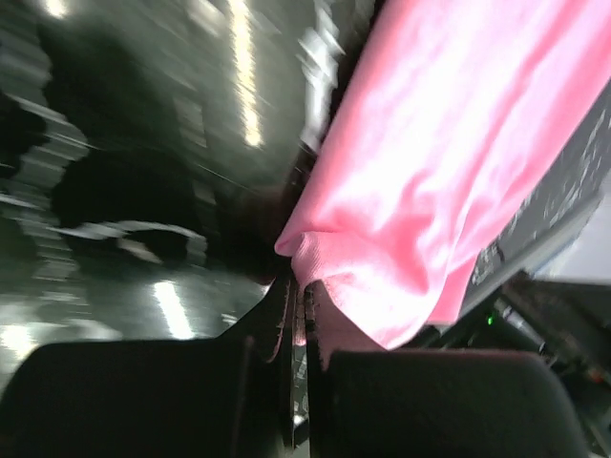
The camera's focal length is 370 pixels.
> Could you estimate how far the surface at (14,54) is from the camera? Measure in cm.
6.7cm.
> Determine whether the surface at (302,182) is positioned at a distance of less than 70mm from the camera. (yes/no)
No.
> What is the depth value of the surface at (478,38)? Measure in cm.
14.5cm.
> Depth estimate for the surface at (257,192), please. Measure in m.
0.120m.
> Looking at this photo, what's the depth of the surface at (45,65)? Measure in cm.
7.0cm.
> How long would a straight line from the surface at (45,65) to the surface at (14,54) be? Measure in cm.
0.5cm.
